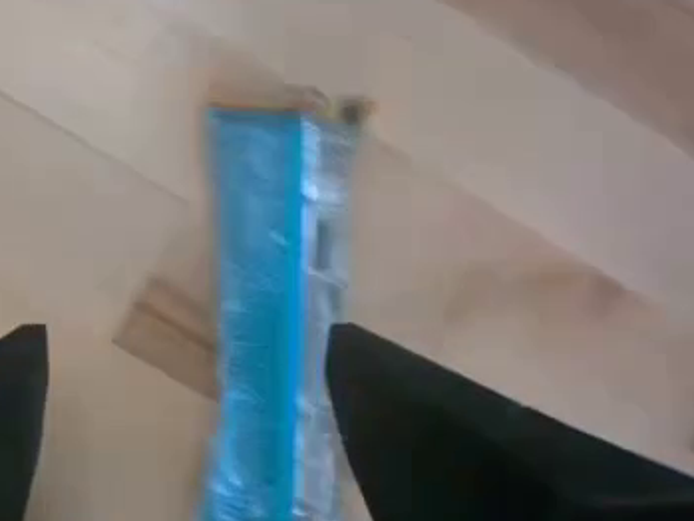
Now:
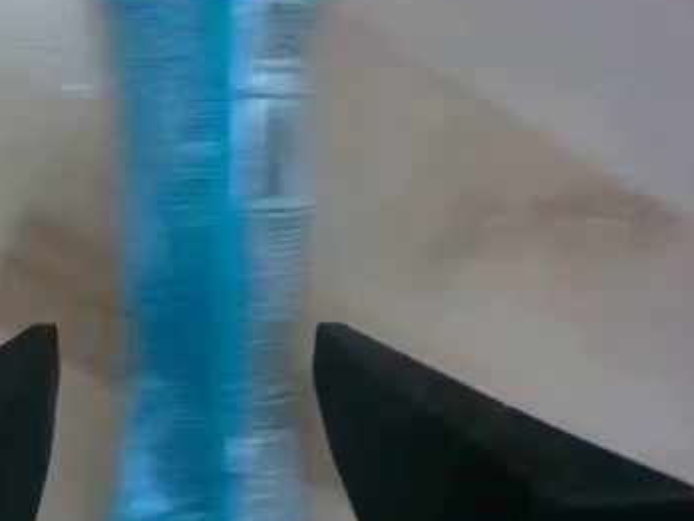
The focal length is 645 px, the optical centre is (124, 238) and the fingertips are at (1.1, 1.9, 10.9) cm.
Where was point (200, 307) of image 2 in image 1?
[272, 343]
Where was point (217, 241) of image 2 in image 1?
[286, 302]
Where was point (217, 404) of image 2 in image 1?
[286, 412]
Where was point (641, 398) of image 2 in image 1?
[605, 428]
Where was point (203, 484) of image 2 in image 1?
[273, 467]
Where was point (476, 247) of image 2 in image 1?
[474, 310]
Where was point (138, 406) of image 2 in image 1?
[227, 412]
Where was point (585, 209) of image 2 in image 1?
[553, 283]
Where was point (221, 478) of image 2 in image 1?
[286, 463]
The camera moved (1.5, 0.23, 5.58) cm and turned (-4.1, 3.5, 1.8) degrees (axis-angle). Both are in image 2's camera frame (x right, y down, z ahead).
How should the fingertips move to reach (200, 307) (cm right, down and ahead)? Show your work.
In image 1: (272, 343)
Lens distortion: small
Corrected for the turn = (272, 343) rotated by (4.1, -3.5, -1.8) degrees = (232, 291)
Parallax in x = 232 - 200 = 32 px
Pixels from centre = 232 - 124 = 108 px
Depth = (focal length × move right - pixels from centre × move ahead) / parallax = (645 × 1.5 - 108 × 5.58) / 32 = (967.5 - 602.64) / 32 = 364.86 / 32 = 11.4 cm
Right of the camera = (x - centre x) × depth / focal length = (200 - 124) × 11.4 / 645 = 1.3 cm
Down from the camera = (y - centre y) × depth / focal length = (307 - 238) × 11.4 / 645 = 1.2 cm
Offset = (right, down, depth) - fingertips = (1.3, 1.2, 11.4) - (1.1, 1.9, 10.9) = (0.2, -0.7, 0.5) cm
Between the fingers? maybe
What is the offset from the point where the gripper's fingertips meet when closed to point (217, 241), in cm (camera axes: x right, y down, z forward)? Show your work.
In image 1: (286, 302)
Lens distortion: small
Corrected for the turn = (286, 302) rotated by (4.1, -3.5, -1.8) degrees = (245, 251)
Parallax in x = 245 - 217 = 28 px
Pixels from centre = 245 - 124 = 121 px
Depth = (focal length × move right - pixels from centre × move ahead) / parallax = (645 × 1.5 - 121 × 5.58) / 28 = (967.5 - 675.18) / 28 = 292.32 / 28 = 10.4 cm
Right of the camera = (x - centre x) × depth / focal length = (217 - 124) × 10.4 / 645 = 1.5 cm
Down from the camera = (y - centre y) × depth / focal length = (241 - 238) × 10.4 / 645 = 0.0 cm
Offset = (right, down, depth) - fingertips = (1.5, 0.0, 10.4) - (1.1, 1.9, 10.9) = (0.4, -1.9, -0.5) cm
Between the fingers? no
